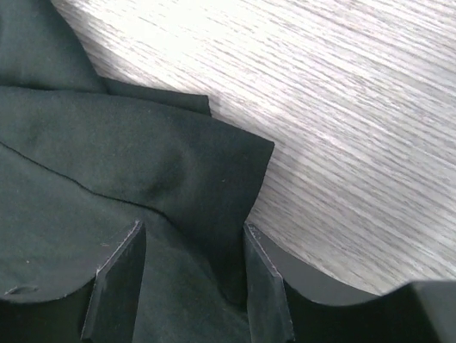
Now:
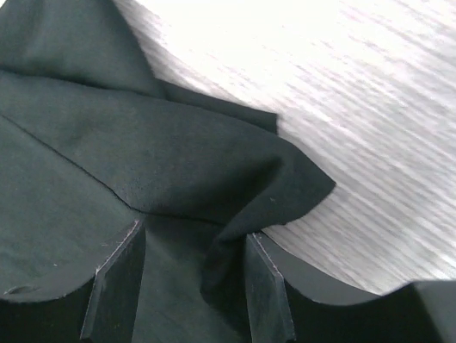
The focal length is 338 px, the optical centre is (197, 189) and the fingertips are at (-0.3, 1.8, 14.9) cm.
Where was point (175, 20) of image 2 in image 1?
[117, 22]
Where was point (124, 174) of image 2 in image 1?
[80, 166]
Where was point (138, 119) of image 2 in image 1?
[78, 114]
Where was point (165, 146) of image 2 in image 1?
[105, 137]
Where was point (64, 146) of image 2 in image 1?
[25, 148]
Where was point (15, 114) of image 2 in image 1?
out of view
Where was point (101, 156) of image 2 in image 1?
[57, 153]
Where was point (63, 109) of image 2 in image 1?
[16, 112]
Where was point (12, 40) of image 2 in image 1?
out of view
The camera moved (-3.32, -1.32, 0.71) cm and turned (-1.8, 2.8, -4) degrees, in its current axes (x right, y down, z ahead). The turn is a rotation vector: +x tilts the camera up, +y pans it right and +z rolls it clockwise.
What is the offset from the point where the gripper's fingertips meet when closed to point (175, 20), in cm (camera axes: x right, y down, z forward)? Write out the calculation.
Match in image 1: (117, 22)
Lens distortion: small
Corrected for the turn = (117, 22) rotated by (1.8, -2.8, 4) degrees = (111, 0)
Parallax in x = 111 − 175 = -64 px
Pixels from centre = 111 − 197 = -86 px
Depth = (focal length × move right − pixels from centre × move ahead) ÷ parallax = (338 × (-3.32) − (-86) × 0.71) ÷ (-64) = (-1122.16 − (-61.06)) ÷ (-64) = -1061.1 ÷ (-64) = 16.6 cm
Right of the camera = (x − centre x) × depth ÷ focal length = (175 − 197) × 16.6 ÷ 338 = -1.1 cm
Down from the camera = (y − centre y) × depth ÷ focal length = (20 − 189) × 16.6 ÷ 338 = -8.3 cm
Offset = (right, down, depth) − fingertips = (-1.1, -8.3, 16.6) − (-0.3, 1.8, 14.9) = (-0.8, -10.1, 1.7) cm
Between the fingers? no
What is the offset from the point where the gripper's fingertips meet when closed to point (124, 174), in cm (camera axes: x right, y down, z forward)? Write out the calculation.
Match in image 1: (80, 166)
Lens distortion: small
Corrected for the turn = (80, 166) rotated by (1.8, -2.8, 4) degrees = (63, 146)
Parallax in x = 63 − 124 = -61 px
Pixels from centre = 63 − 197 = -134 px
Depth = (focal length × move right − pixels from centre × move ahead) ÷ parallax = (338 × (-3.32) − (-134) × 0.71) ÷ (-61) = (-1122.16 − (-95.14)) ÷ (-61) = -1027.02 ÷ (-61) = 16.8 cm
Right of the camera = (x − centre x) × depth ÷ focal length = (124 − 197) × 16.8 ÷ 338 = -3.6 cm
Down from the camera = (y − centre y) × depth ÷ focal length = (174 − 189) × 16.8 ÷ 338 = -0.7 cm
Offset = (right, down, depth) − fingertips = (-3.6, -0.7, 16.8) − (-0.3, 1.8, 14.9) = (-3.3, -2.5, 1.9) cm
Between the fingers? no
